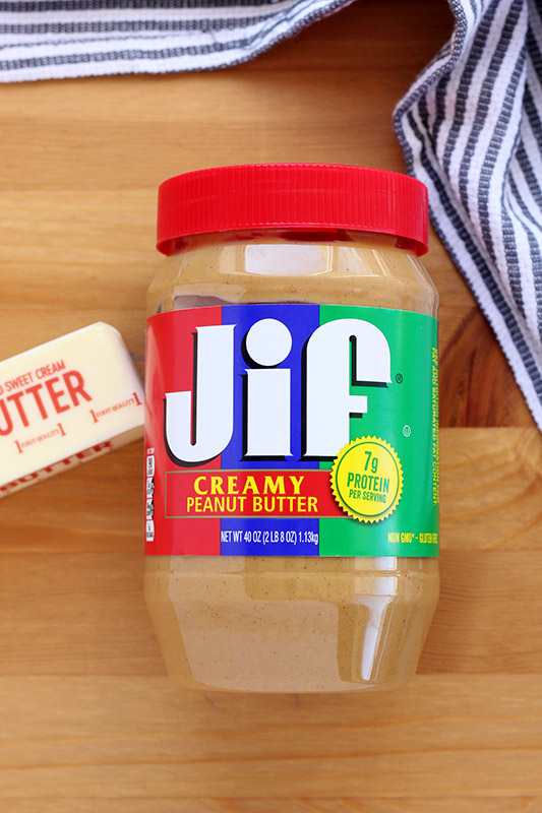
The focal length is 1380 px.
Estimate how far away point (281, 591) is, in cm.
46.3
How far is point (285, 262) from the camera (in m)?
0.468
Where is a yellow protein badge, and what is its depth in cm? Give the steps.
Pixel: (367, 479)
Edges: (366, 437), (369, 521)
Apparent size = √((369 - 366)² + (521 - 437)²) = 84 px
Real size ≈ 2.9 cm
Distance = focal length · real size / apparent size = 1380 · 2.9 / 84 = 47.6 cm
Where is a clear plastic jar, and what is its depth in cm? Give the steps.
Pixel: (288, 588)
Edges: (288, 690), (308, 170)
Apparent size = √((308 - 288)² + (690 - 170)²) = 520 px
Real size ≈ 17.8 cm
Distance = focal length · real size / apparent size = 1380 · 17.8 / 520 = 47.2 cm
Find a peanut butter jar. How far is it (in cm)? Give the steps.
Pixel: (292, 429)
Edges: (288, 689), (292, 165)
Apparent size = √((292 - 288)² + (689 - 165)²) = 524 px
Real size ≈ 17.9 cm
Distance = focal length · real size / apparent size = 1380 · 17.9 / 524 = 47.1 cm
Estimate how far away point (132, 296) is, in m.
0.545
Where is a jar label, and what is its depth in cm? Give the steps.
Pixel: (292, 431)
Edges: (145, 427), (436, 433)
Apparent size = √((436 - 145)² + (433 - 427)²) = 291 px
Real size ≈ 9.9 cm
Distance = focal length · real size / apparent size = 1380 · 9.9 / 291 = 46.9 cm
